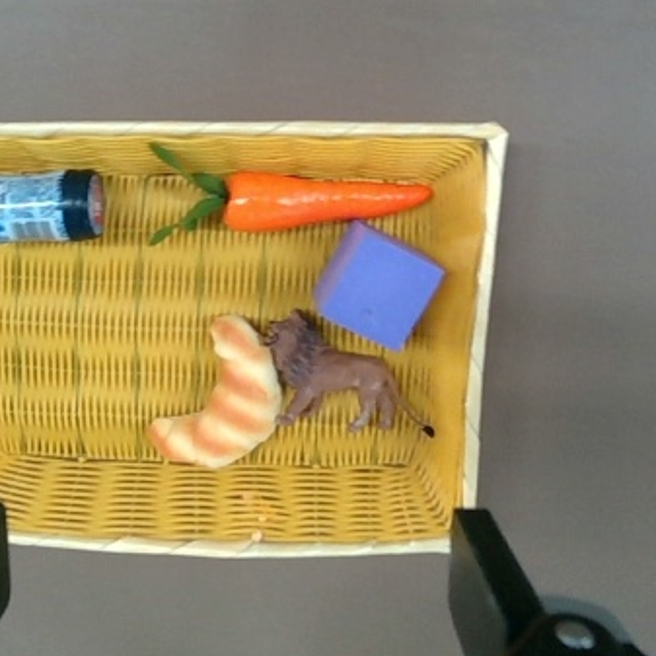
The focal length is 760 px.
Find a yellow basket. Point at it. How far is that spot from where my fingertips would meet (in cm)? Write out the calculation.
Where the fingertips would meet: pixel (237, 524), depth ~ 16.4 cm
Yellow basket: pixel (45, 353), depth ~ 55.5 cm
Forward = object depth - fingertip depth = 55.5 - 16.4 = 39.1 cm
Right of the fingertips ~ -16.7 cm
Down from the fingertips ~ 1.6 cm
Straight-line distance = sqrt(forward**2 + right**2 + down**2) = sqrt(39.1**2 + (-16.7)**2 + 1.6**2) = 42.5 cm
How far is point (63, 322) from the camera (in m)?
0.550
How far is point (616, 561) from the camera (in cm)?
57.9
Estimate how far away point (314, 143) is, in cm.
47.3
